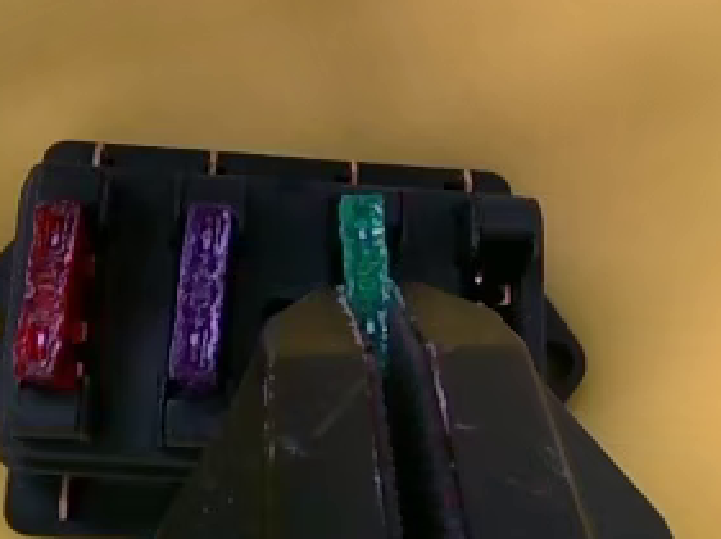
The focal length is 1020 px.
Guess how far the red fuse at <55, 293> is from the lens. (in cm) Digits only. 11
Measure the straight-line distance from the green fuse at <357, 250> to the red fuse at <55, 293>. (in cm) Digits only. 3
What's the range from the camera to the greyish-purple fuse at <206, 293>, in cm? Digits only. 12
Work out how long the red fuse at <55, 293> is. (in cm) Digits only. 2
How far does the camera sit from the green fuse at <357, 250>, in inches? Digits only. 4
